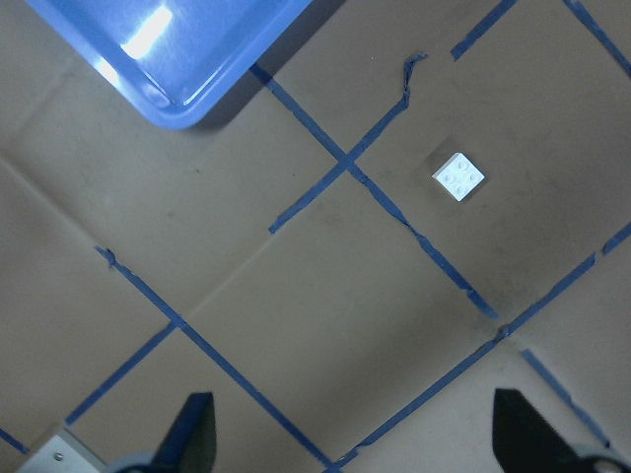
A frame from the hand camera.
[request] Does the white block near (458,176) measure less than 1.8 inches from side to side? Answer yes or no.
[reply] Yes.
